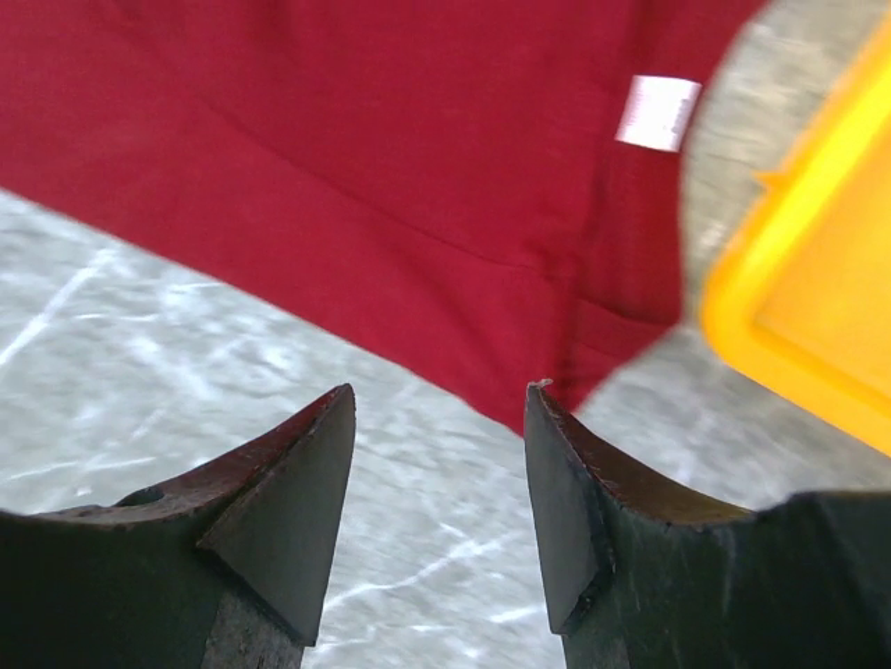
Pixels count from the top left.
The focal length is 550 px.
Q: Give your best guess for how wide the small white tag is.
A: 1 inch
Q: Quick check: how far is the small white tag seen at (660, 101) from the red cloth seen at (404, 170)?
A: 4 inches
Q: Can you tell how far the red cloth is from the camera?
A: 9 inches
